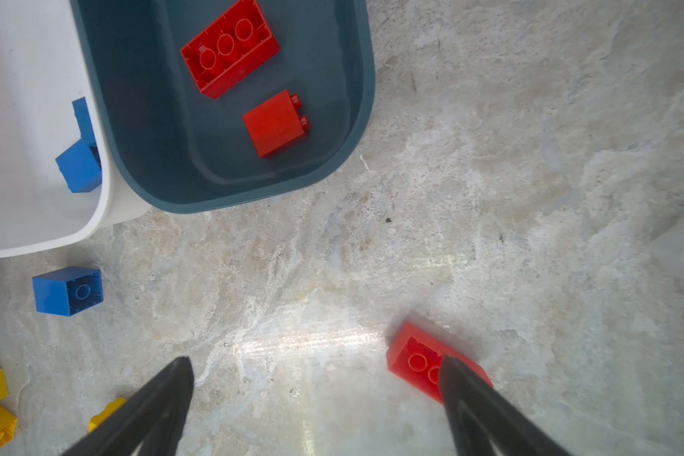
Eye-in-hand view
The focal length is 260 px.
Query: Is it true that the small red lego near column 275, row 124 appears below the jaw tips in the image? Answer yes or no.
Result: No.
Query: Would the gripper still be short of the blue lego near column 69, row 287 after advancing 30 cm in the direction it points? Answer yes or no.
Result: No.
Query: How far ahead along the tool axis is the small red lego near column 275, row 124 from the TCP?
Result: That'd be 13.8 cm.
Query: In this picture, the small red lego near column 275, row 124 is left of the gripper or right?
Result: left
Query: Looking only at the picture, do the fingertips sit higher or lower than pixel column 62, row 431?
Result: In the picture, the fingertips appear higher than pixel column 62, row 431.
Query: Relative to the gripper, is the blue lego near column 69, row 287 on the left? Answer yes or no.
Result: Yes.
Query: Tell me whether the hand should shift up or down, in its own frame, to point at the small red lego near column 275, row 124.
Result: It's up.
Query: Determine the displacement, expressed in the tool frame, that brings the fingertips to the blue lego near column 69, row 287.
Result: You'd move 22.0 cm to the left, 6.9 cm down and 12.7 cm forward.
